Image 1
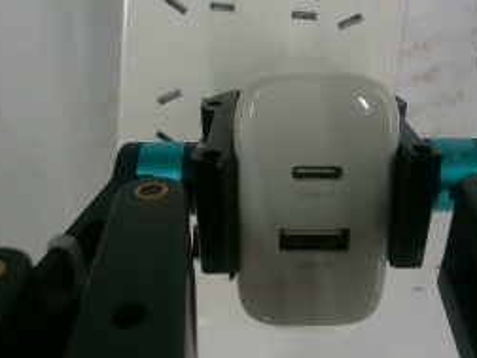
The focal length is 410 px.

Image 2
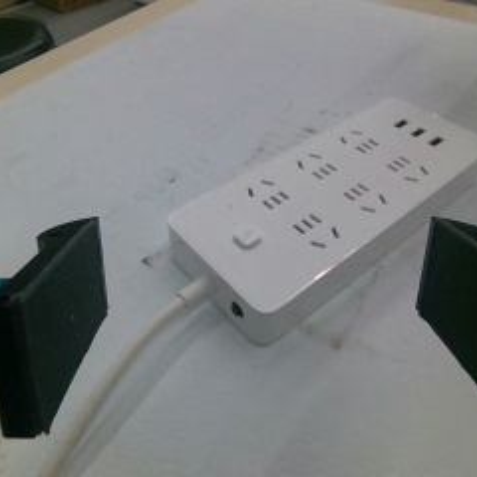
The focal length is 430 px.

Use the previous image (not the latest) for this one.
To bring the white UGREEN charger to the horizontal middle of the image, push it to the left.
